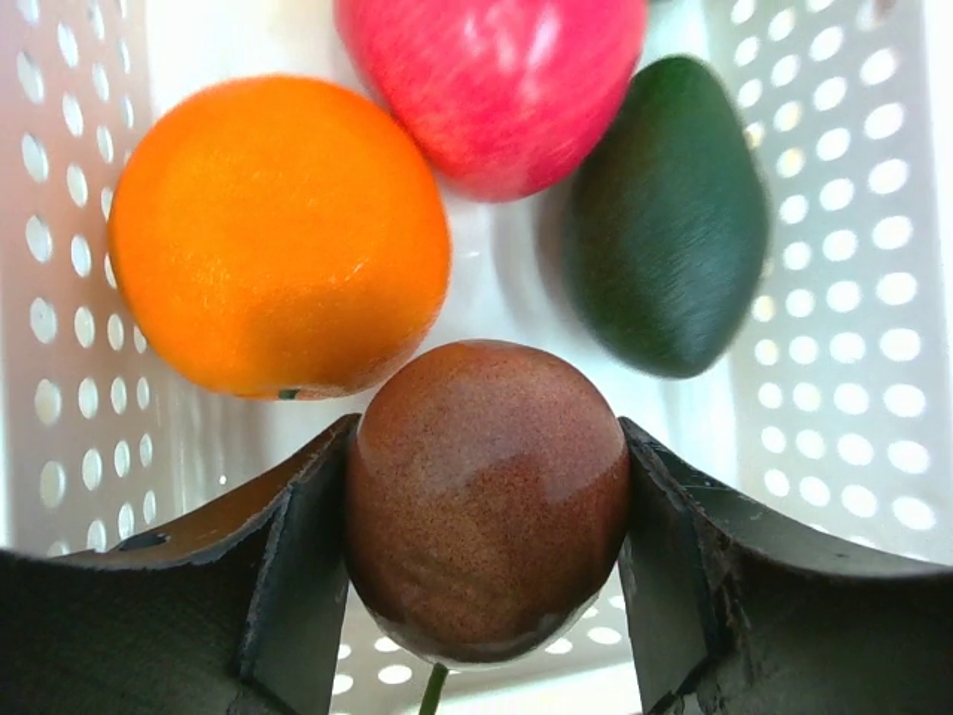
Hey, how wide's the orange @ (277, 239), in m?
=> 0.072 metres wide.
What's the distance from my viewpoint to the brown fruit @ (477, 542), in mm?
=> Estimated at 94 millimetres.
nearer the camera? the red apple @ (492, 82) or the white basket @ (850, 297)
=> That would be the red apple.
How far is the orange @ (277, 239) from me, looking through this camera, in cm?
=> I'd say 11.2 centimetres.
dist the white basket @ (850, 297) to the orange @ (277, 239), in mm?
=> roughly 153 millimetres
